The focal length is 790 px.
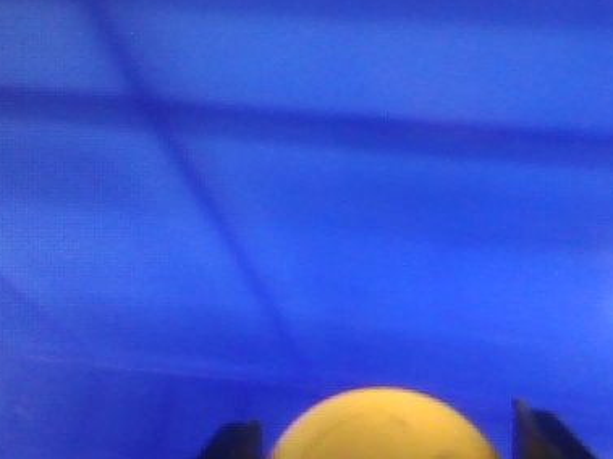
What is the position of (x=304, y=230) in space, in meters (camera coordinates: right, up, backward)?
(0.000, 0.000, -0.122)

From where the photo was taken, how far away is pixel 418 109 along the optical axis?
9.0 centimetres

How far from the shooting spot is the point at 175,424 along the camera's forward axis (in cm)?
20.8

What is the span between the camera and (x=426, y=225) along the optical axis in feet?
0.371

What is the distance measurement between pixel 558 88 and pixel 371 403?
0.160 ft

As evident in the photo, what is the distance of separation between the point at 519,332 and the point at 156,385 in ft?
0.356

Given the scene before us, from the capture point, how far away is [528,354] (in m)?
0.149

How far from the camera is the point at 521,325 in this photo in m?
0.138

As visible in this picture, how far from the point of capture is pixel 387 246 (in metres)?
0.121

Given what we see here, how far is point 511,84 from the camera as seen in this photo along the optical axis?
0.083 m

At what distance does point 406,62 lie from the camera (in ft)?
0.275

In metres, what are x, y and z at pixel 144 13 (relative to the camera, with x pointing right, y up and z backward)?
(-0.017, 0.022, -0.086)

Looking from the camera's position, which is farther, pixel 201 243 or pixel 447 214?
pixel 201 243

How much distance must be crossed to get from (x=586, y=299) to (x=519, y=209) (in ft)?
0.096

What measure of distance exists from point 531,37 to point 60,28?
0.051 meters

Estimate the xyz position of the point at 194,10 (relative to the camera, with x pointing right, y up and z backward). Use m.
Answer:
(-0.011, 0.022, -0.084)

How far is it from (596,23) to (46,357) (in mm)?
184

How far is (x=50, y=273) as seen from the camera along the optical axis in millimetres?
158

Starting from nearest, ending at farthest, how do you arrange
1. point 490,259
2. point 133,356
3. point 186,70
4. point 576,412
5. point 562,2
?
point 562,2
point 186,70
point 490,259
point 576,412
point 133,356

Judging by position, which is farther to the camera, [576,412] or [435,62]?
[576,412]

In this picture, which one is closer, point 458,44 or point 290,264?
point 458,44

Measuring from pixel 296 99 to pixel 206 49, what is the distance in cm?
1.2

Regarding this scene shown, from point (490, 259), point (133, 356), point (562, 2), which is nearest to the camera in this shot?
point (562, 2)
